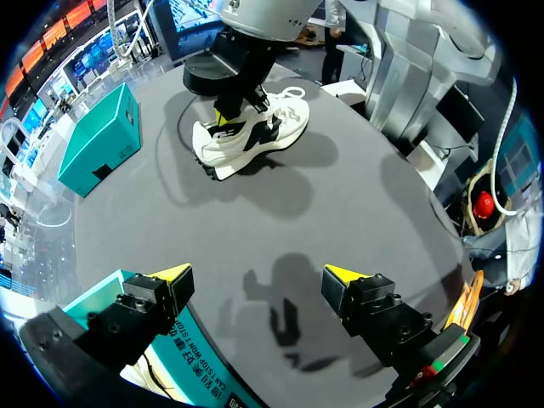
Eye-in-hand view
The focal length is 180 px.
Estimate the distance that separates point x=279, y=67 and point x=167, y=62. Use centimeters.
415.1
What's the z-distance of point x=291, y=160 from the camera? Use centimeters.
37.7
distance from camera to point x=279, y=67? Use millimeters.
580
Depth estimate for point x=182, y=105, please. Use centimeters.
50.5
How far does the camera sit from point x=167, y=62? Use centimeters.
274.0
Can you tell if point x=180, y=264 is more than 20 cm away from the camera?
yep
